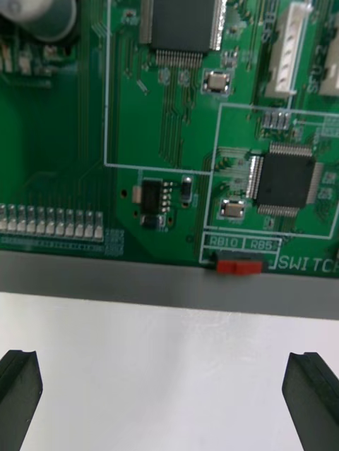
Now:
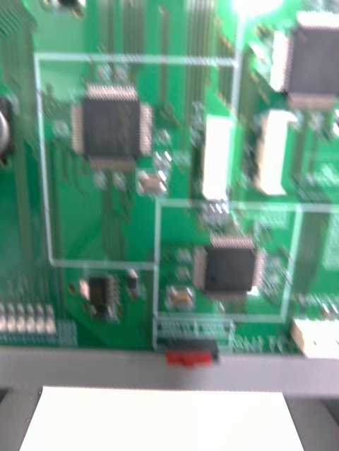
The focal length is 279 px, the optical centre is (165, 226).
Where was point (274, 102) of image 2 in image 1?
out of view
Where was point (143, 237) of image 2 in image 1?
[201, 142]
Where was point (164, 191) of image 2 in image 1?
[228, 93]
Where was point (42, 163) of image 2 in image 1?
[106, 55]
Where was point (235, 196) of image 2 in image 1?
[299, 103]
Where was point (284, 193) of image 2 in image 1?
out of view
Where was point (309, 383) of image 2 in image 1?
out of view
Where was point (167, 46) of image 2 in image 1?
out of view
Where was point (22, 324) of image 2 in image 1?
[70, 231]
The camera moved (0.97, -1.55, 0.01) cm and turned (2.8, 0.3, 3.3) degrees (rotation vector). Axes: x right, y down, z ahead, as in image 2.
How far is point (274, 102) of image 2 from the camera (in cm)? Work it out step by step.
In image 1: out of view, so can't triangulate
Estimated depth ≈ 4.6 cm
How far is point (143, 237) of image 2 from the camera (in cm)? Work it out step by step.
In image 1: (201, 142)
Lens distortion: small
Corrected for the turn = (201, 142) rotated by (-2.8, -0.3, -3.3) degrees = (195, 155)
Disparity in y = 155 - 237 = -82 px
Pixels from centre = 155 - 226 = -71 px
Depth = (focal length · move down - pixels from centre · move ahead) / disparity = (279 · (-1.55) - (-71) · 0.01) / (-82) = (-432.45 - (-0.71)) / (-82) = -431.74 / (-82) = 5.3 cm
